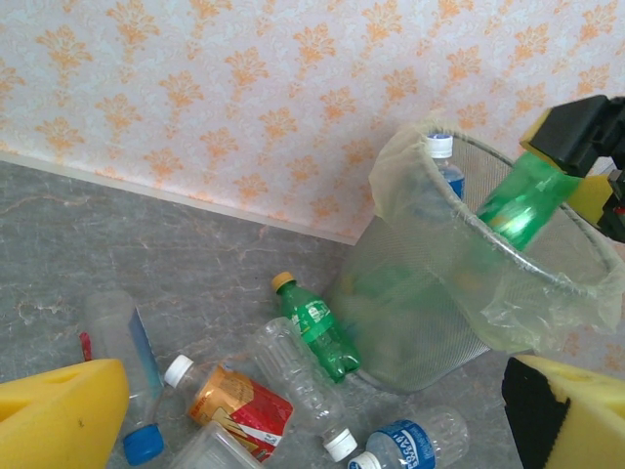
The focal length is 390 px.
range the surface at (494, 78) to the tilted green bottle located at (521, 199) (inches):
12.4
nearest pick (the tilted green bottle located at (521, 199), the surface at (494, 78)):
tilted green bottle located at (521, 199)
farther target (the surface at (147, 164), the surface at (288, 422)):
surface at (147, 164)
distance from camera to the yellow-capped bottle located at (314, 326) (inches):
18.9
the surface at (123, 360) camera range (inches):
13.8
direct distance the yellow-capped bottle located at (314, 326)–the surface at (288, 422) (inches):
4.4
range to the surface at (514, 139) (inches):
26.0
